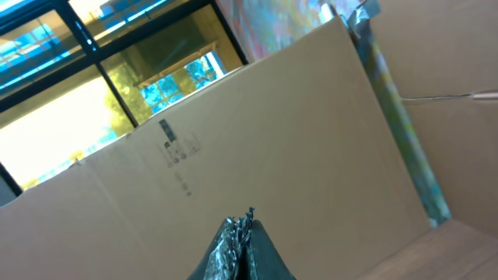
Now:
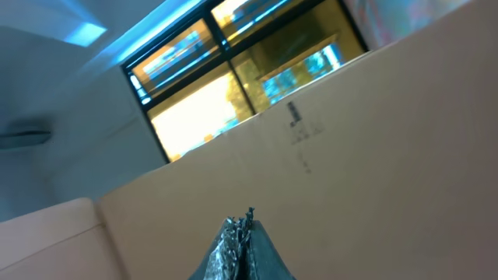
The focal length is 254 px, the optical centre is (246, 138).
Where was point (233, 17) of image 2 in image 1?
[99, 13]
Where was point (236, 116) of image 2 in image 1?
[113, 126]
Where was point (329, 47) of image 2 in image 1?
[210, 53]
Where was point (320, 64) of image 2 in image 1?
[204, 70]
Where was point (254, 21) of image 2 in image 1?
[126, 20]
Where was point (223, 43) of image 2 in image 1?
[89, 42]
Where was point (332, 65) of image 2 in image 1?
[215, 71]
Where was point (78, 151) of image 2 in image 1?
out of view
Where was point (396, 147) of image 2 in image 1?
[271, 160]
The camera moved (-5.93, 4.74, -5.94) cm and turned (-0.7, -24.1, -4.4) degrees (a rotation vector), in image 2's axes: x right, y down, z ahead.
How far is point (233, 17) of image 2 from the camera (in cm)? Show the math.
Match in image 1: (99, 13)
Lens distortion: small
Without the rotation = (99, 13) rotated by (0.7, 24.1, 4.4) degrees = (227, 19)
Shift in x = 227 − 233 = -6 px, too small to triangulate
Estimated depth ≈ 263.6 cm
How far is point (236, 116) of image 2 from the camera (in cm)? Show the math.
Match in image 1: (113, 126)
Lens distortion: small
Without the rotation = (113, 126) rotated by (0.7, 24.1, 4.4) degrees = (231, 119)
Shift in x = 231 − 236 = -5 px, too small to triangulate
Estimated depth ≈ 267.6 cm
